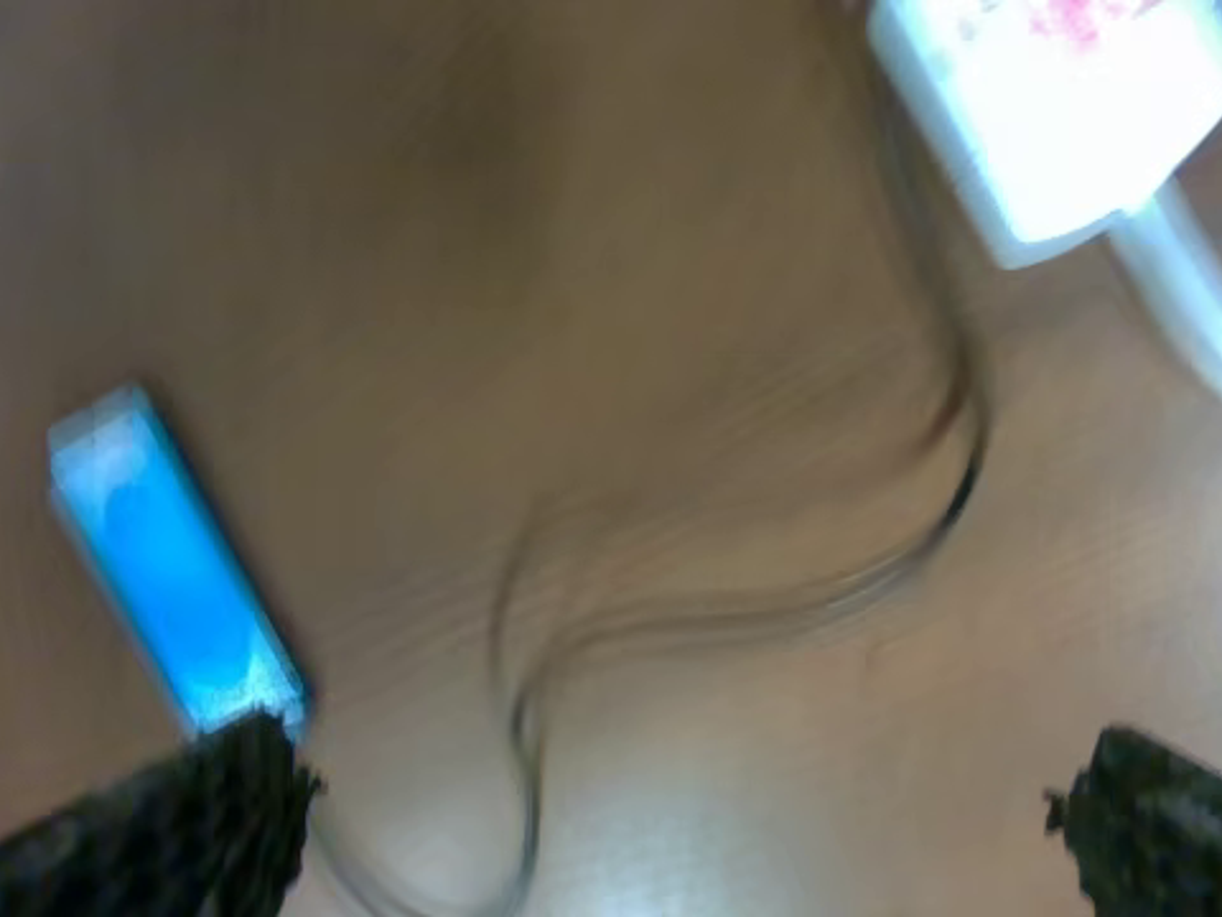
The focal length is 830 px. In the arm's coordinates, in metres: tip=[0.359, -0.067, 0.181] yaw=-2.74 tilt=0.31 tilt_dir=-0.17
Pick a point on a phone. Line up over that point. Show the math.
Phone: pixel (138, 523)
Going straight down, the gripper lands at: (852, 416)
Offset right in the picture ≈ -0.313 m
Offset up in the picture ≈ -0.068 m
Picture right, in the arm's axes = (cos(yaw), sin(yaw)) = (cos(-2.74), sin(-2.74)) = (-0.920, -0.391)
Picture up, in the arm's axes = (-sin(yaw), cos(yaw)) = (0.391, -0.920)
Move = offset right × picture right + offset up × picture up = -0.313 × (-0.920, -0.391) + (-0.068) × (0.391, -0.920) = (0.261, 0.185) m
Target = tip + move = (0.359, -0.067) + (0.261, 0.185) = (0.620, 0.118) m
Length of the move = √(0.261² + 0.185²) = 0.320 m
Lined up before the move (within 0.02 m)? 0.320 ≥ 0.02, so no
